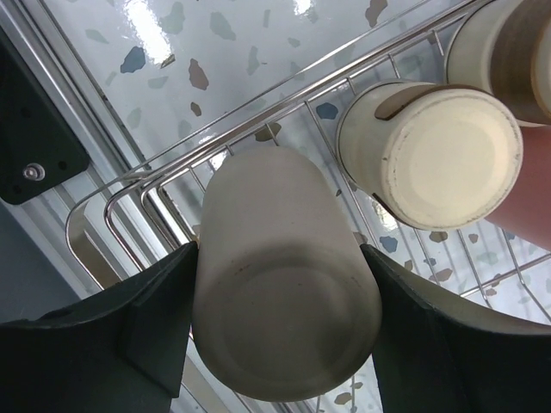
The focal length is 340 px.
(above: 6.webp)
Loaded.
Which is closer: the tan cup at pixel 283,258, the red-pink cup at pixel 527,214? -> The tan cup
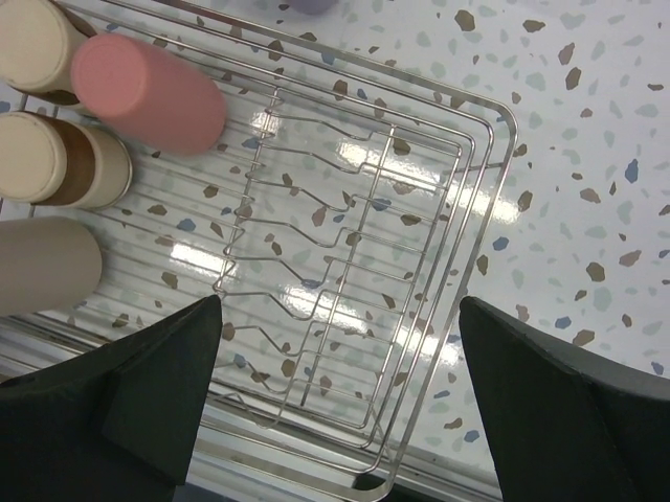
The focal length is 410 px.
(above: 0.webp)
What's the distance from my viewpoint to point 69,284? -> Around 34.6 centimeters
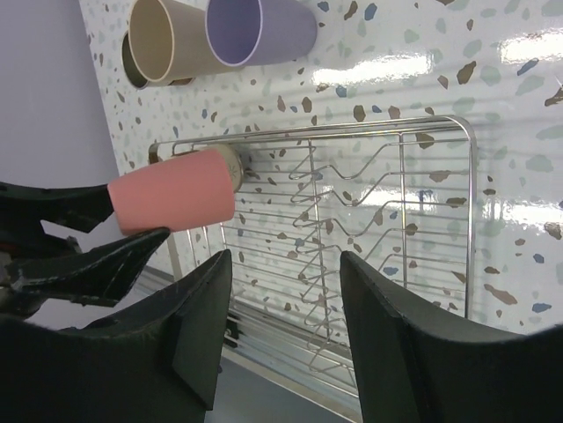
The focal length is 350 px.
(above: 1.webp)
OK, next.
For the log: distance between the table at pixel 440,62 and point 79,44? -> Around 73.9 centimeters
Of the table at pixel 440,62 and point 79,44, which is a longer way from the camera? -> Point 79,44
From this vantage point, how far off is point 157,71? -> Around 40.2 centimeters
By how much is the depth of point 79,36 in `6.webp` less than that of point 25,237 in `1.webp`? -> 6.0 centimeters
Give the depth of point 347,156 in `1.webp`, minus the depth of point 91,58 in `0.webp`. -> 14.9 centimeters
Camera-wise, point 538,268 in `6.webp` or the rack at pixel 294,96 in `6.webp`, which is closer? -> The rack at pixel 294,96 in `6.webp`
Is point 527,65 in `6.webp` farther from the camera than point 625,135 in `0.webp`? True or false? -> False
